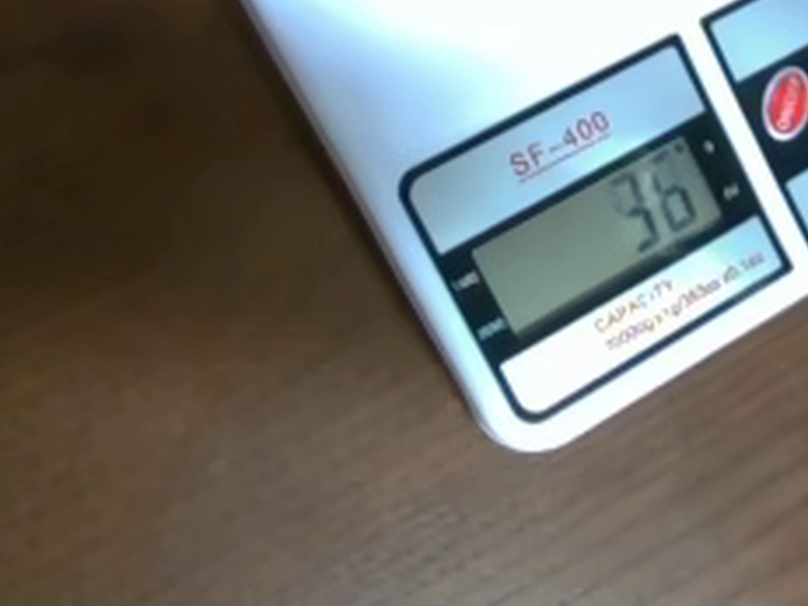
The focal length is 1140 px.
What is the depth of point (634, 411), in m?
0.245
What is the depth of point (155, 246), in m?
0.224
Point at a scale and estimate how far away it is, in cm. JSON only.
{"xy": [652, 106], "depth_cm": 23.2}
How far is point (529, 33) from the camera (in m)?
0.224
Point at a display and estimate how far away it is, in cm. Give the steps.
Location: (638, 215)
Endpoints: (495, 293), (704, 179)
Span in pixels = sqrt((704 - 495)**2 + (293 - 179)**2) = 238 px
True span ~ 5.0 cm
Depth = focal length * true span / span in pixels = 1140 * 5.0 / 238 = 23.9 cm
